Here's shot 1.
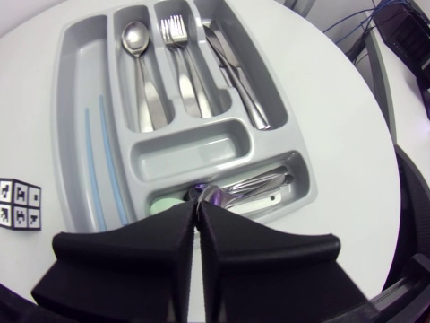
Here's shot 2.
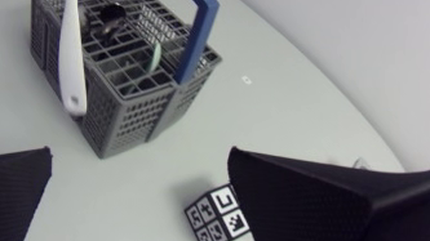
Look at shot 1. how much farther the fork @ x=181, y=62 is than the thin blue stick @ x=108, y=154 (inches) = 2
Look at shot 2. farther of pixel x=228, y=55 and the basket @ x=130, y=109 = pixel x=228, y=55
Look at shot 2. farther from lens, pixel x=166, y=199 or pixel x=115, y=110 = pixel x=166, y=199
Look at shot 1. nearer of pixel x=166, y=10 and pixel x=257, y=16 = pixel x=166, y=10
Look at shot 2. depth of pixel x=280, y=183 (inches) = 3
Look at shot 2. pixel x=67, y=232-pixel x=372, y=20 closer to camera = pixel x=67, y=232
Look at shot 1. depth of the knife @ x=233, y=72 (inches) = 11
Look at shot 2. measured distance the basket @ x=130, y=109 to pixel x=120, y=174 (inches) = 4
